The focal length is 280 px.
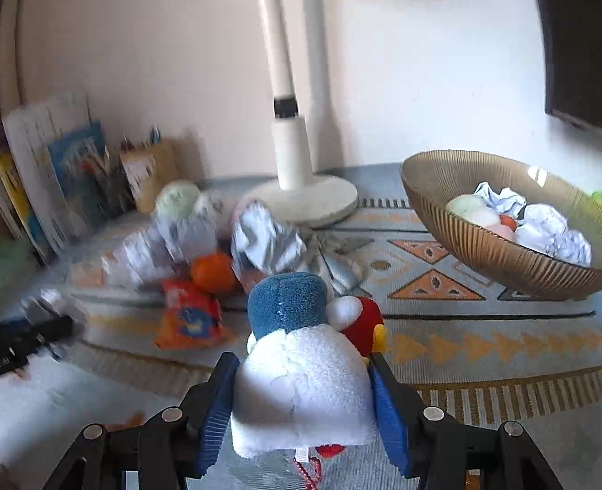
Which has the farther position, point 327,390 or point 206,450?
point 327,390

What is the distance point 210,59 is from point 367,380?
481 millimetres

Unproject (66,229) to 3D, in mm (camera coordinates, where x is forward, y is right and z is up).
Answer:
(412, -454, 49)

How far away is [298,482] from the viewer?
101 mm

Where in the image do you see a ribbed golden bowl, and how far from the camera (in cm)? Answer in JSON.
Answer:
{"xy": [493, 248], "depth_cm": 15.0}

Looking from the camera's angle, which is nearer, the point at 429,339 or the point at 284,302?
the point at 284,302

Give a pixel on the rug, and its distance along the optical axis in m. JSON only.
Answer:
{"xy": [503, 342], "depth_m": 0.151}

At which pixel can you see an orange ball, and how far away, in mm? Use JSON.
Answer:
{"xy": [213, 273], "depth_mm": 211}

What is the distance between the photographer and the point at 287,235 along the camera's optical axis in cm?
20.5

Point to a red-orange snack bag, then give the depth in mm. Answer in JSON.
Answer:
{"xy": [188, 319], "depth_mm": 186}

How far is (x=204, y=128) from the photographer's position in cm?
44.1

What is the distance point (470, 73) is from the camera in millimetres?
306

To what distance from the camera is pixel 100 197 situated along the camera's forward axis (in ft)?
1.539

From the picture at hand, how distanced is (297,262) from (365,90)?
302 millimetres

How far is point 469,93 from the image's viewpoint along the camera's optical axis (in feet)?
1.060

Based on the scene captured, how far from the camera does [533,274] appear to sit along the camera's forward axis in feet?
0.448

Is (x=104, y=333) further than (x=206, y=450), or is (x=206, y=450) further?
(x=104, y=333)

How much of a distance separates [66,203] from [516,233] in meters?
0.662

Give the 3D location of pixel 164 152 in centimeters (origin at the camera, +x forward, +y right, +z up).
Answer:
(40.8, -21.9, 15.6)

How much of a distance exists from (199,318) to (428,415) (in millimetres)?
166

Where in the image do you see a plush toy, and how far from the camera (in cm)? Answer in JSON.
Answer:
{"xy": [303, 377], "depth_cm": 9.2}

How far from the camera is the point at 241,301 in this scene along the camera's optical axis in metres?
0.223
